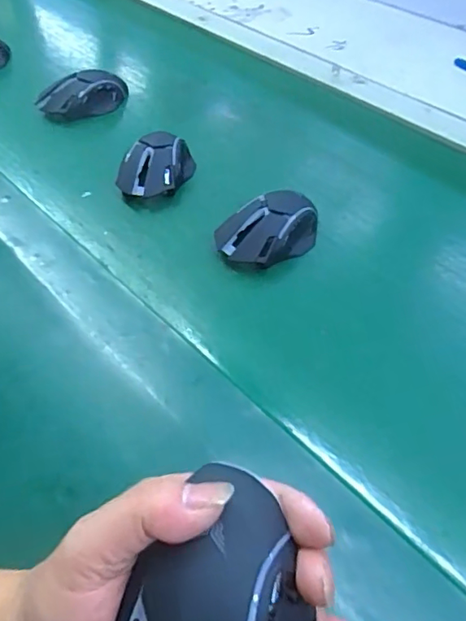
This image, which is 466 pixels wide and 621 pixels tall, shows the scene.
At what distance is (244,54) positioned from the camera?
744 mm

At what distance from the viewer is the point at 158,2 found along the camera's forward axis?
0.86 metres

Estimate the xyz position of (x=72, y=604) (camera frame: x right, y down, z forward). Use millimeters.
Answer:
(-60, 110, 212)

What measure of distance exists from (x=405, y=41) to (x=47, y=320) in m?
0.66

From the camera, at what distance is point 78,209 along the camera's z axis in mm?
551

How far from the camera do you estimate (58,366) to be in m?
0.43

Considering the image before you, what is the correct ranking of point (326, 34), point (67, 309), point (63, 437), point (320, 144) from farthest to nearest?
1. point (326, 34)
2. point (320, 144)
3. point (67, 309)
4. point (63, 437)

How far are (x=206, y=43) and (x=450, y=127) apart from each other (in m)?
0.38

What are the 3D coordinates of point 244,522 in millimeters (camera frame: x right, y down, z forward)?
(5, 83, 218)

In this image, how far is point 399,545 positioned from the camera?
0.35m

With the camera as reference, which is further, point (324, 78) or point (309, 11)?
point (309, 11)

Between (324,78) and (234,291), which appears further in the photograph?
(324,78)

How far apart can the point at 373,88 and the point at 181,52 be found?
0.28 m

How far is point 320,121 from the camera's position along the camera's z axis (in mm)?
628

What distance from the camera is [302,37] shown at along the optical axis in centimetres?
78.7

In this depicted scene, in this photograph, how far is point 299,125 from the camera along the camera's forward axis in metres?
0.63

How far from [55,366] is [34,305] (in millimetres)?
66

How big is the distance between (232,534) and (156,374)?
22.1cm

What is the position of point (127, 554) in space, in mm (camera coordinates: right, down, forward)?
(-40, 93, 214)

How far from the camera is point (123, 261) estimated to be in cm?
50.0

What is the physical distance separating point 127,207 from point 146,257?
78 mm

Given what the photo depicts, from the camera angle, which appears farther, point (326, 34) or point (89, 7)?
point (89, 7)

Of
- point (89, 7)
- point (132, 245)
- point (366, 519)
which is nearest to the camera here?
point (366, 519)
